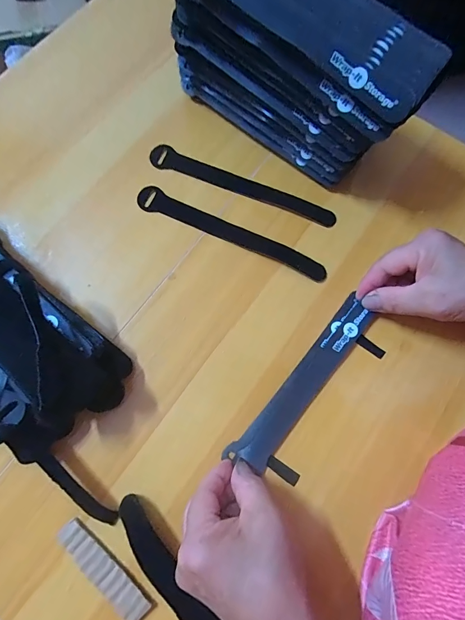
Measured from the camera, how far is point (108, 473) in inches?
11.04

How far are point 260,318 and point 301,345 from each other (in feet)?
0.152

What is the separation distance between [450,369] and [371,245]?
13.5cm

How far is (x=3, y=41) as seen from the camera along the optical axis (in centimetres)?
83.8

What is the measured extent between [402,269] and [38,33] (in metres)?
1.048

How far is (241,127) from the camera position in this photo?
361mm

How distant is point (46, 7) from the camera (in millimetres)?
851

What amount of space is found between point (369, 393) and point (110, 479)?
0.230 m

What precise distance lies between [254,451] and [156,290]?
165mm

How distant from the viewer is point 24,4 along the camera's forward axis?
84.4 cm

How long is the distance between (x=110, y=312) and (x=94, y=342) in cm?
4.6

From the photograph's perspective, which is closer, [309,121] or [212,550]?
[212,550]

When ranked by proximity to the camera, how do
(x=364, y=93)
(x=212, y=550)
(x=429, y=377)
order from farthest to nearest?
(x=429, y=377)
(x=364, y=93)
(x=212, y=550)

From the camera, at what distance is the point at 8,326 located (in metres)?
0.274

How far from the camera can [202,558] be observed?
0.679 ft

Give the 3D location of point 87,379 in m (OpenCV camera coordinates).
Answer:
(-0.121, 0.058, 0.288)

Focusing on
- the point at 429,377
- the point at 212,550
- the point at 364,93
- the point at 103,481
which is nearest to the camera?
the point at 212,550

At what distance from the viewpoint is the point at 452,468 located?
0.220 m

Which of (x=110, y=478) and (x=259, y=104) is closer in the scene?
(x=110, y=478)

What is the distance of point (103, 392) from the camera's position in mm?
292

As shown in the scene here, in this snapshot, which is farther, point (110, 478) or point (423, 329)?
point (423, 329)

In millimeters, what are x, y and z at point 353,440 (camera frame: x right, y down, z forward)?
(103, 111, 295)

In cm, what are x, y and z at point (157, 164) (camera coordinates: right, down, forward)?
(-7.8, -15.1, 35.8)
